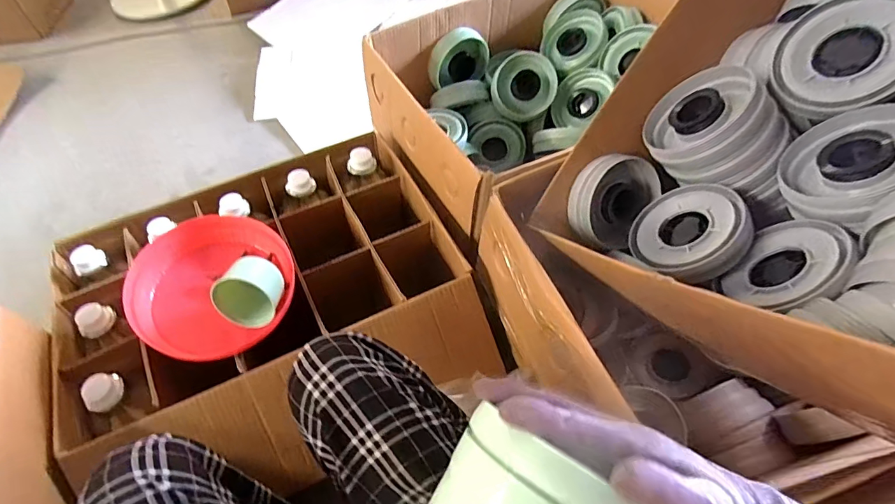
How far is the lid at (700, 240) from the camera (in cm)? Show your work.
Opposite edges: (629, 234), (755, 234)
True span ≈ 17.0 cm
Span in pixels = 755 - 629 = 126 px
Focal length ≈ 440 px
Distance from the camera = focal length × true span / span in pixels = 440 × 17.0 / 126 = 59.4 cm
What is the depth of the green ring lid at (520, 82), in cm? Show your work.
Opposite edges: (523, 50), (523, 122)
True span ≈ 15.8 cm
Span in pixels = 122 - 50 = 72 px
Distance from the camera = focal length × true span / span in pixels = 440 × 15.8 / 72 = 96.6 cm
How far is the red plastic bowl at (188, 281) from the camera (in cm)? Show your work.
Opposite edges: (122, 287), (295, 287)
True span ≈ 25.0 cm
Span in pixels = 295 - 122 = 173 px
Distance from the camera = focal length × true span / span in pixels = 440 × 25.0 / 173 = 63.6 cm
